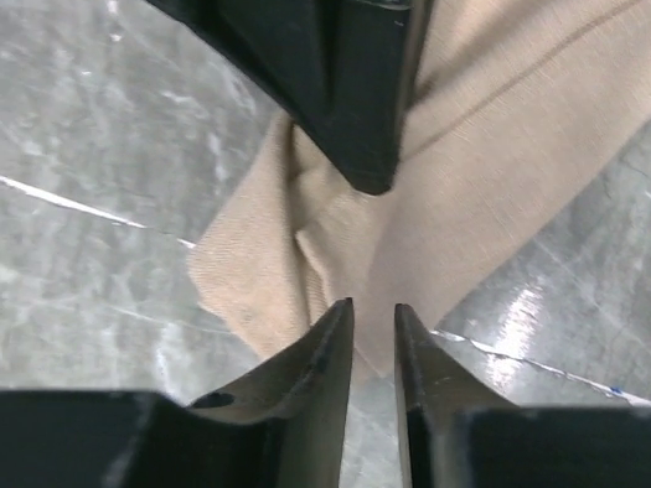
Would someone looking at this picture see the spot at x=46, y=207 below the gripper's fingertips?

no

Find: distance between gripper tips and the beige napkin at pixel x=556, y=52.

10.9 centimetres

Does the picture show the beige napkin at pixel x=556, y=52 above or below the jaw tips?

above

